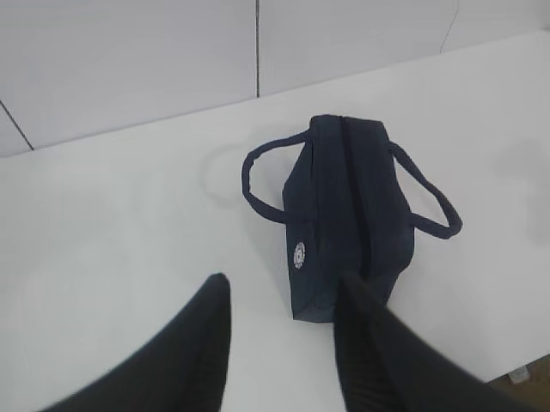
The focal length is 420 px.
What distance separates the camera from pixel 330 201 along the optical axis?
1.574 feet

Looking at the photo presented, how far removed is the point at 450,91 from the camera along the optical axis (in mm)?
846

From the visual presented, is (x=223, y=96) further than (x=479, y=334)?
Yes

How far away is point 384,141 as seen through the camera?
52.8cm

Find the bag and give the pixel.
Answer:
[348,215]

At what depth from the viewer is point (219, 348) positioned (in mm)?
99

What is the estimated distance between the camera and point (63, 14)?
57.9 cm

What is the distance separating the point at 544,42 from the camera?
94.9 cm

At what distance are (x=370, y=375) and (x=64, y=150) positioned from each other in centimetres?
76.9

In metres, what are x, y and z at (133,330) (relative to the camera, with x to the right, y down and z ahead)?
(-0.186, 0.183, 0.561)

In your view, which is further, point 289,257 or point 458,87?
point 458,87

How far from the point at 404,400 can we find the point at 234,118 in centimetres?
75.6

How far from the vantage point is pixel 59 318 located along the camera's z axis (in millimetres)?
569

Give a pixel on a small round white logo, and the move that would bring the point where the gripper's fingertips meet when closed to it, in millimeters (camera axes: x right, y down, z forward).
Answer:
(300, 254), offset (29, 44, 416)

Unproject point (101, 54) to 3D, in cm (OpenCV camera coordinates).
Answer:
(-26.2, -20.8, 64.4)

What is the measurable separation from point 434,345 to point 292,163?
0.353 meters

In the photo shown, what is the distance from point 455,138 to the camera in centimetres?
77.2

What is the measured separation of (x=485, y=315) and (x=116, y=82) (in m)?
0.653
